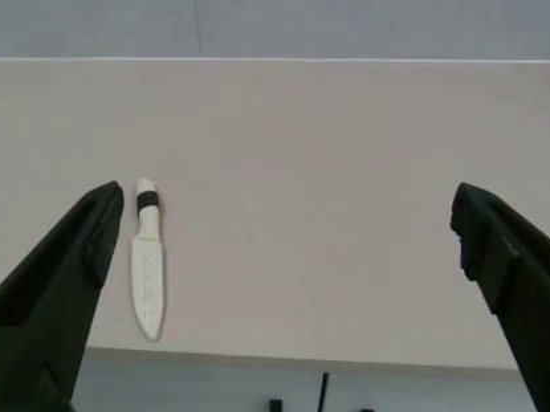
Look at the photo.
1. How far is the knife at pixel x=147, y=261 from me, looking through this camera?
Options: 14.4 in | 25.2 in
14.4 in
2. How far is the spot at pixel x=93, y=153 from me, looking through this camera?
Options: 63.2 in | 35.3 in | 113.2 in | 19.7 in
19.7 in
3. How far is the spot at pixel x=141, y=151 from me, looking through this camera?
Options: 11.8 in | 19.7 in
19.7 in
